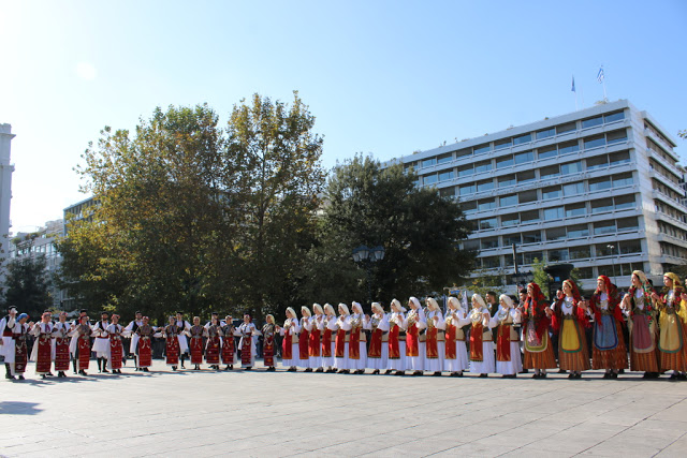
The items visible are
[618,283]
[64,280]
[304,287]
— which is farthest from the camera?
[618,283]

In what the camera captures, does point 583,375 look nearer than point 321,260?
Yes

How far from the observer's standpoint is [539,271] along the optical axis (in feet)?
166

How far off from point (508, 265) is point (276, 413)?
62.3 metres

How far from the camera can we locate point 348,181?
3506cm

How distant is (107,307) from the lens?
34188mm

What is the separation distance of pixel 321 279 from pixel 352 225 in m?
6.78

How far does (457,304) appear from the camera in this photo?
1355 cm

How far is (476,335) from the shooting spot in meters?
13.2

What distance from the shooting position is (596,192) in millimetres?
60562

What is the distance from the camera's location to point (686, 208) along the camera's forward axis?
73500 millimetres

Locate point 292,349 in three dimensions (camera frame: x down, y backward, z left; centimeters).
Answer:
(383, -1752, 163)

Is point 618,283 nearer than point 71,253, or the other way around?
point 71,253

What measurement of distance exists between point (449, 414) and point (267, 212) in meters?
22.1

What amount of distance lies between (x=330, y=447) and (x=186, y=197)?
24.8 m

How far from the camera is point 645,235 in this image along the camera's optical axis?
57.6m

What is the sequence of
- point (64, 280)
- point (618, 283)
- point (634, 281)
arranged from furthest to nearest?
point (618, 283), point (64, 280), point (634, 281)

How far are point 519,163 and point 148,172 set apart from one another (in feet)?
159

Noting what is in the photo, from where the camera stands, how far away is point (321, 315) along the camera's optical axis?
17.2m

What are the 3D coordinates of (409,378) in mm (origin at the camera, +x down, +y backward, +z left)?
(3637, -13391, -1609)

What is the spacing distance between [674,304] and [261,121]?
2269 centimetres

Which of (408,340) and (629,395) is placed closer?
(629,395)

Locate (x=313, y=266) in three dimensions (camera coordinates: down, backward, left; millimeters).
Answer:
(1902, -27812, 1494)
